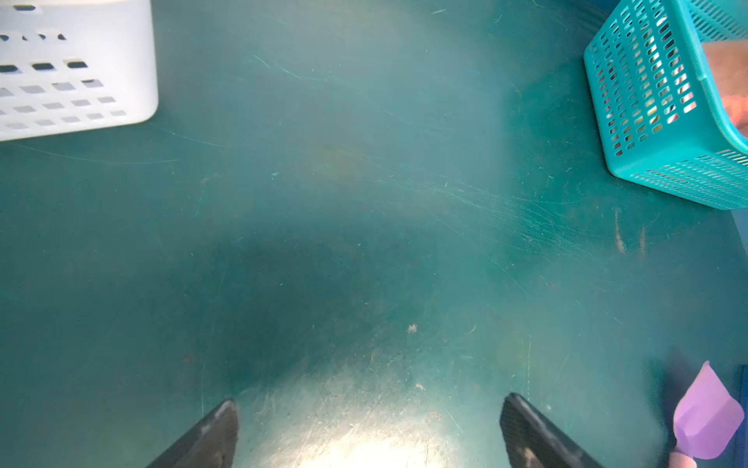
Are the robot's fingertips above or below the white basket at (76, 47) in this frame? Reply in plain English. In the frame, the robot's fingertips are below the white basket at (76, 47).
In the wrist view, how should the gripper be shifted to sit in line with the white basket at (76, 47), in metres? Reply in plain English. To aim the arm at the white basket, jog it 0.12 m left and 0.11 m up.
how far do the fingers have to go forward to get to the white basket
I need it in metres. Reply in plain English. In the pointing direction, the distance still to close between the jaws and the white basket is 0.07 m.
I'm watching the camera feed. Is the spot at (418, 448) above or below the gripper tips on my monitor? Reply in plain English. The spot at (418, 448) appears below the gripper tips in the picture.
